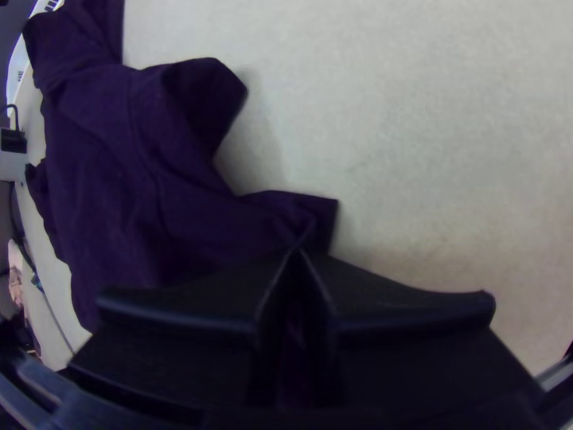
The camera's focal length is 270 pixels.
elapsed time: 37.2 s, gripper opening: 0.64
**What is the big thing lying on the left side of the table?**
a dark purple shirt or cloth

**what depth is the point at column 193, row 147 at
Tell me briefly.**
121 mm from the camera.

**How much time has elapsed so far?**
37.2 seconds have elapsed.

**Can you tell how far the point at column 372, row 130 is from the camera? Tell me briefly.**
113 mm from the camera.

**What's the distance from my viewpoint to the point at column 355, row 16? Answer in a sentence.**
It's 109 mm away.

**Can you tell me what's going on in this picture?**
A dark gripper is positioned over a dark purple piece of fabric, possibly a shirt, lying on a pale surface.

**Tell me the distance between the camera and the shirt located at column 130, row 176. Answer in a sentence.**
That's 129 mm.

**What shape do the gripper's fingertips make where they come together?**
They narrow to a point, like an upside-down V.

